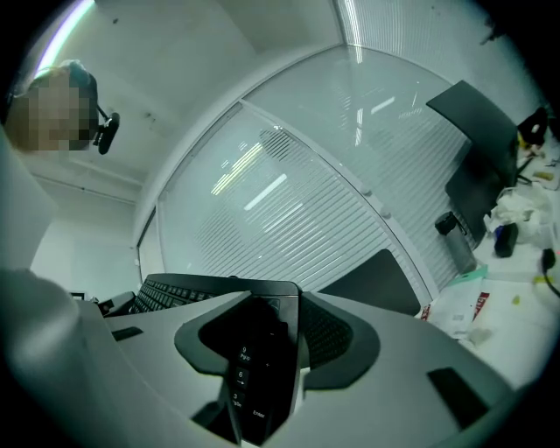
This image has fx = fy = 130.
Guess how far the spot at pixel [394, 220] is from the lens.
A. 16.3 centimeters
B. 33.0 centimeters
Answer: B
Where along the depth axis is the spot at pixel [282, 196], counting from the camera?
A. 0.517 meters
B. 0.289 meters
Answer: A
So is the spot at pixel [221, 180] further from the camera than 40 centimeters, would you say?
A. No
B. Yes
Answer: B
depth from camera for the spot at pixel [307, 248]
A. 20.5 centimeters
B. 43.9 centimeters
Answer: B
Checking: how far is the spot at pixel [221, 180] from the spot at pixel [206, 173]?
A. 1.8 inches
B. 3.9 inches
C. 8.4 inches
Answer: C
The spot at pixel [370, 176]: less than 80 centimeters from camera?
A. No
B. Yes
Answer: B
